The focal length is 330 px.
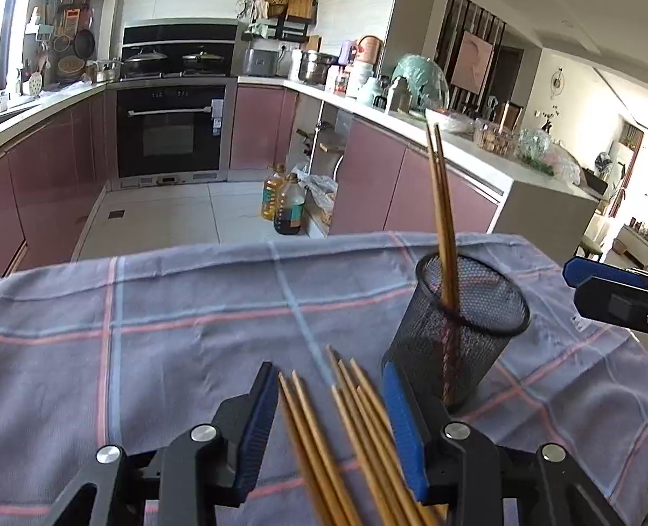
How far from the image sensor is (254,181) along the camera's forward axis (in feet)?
8.00

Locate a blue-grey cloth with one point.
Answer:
[112, 341]

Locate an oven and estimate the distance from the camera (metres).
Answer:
(172, 125), 1.957 metres

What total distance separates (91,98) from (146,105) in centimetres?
41.7

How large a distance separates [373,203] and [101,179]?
1.82 m

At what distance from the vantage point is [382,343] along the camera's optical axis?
0.28 meters

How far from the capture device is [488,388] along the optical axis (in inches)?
9.97

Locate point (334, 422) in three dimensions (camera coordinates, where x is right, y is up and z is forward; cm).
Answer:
(0.7, -11.1, 21.2)

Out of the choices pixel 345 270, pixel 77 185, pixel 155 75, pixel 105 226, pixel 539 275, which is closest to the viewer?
pixel 345 270

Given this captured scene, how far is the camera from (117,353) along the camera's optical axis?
0.713 ft

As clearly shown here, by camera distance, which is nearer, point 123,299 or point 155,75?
point 123,299

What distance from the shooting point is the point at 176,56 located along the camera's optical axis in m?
1.93

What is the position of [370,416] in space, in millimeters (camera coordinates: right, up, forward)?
(33, -110, 219)

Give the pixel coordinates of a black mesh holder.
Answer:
[457, 329]

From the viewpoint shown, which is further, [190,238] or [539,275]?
[190,238]

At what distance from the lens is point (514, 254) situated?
49.3 cm

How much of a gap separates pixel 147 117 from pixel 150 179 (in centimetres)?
46.1

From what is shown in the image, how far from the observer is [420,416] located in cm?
8.3

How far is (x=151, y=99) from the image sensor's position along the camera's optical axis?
5.855ft

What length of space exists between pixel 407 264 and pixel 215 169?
2.20 meters
